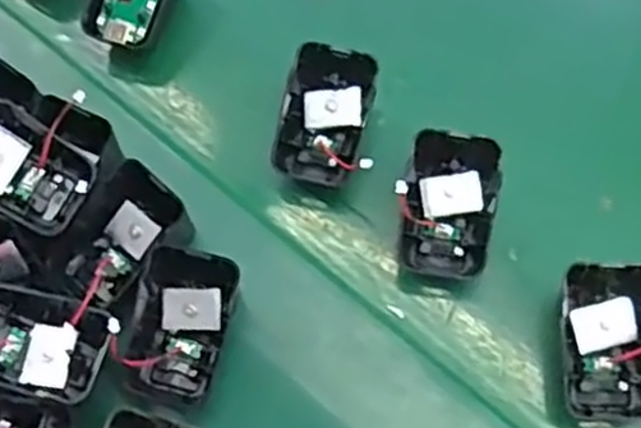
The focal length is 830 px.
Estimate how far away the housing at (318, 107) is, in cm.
42.5
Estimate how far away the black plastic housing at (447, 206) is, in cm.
40.3
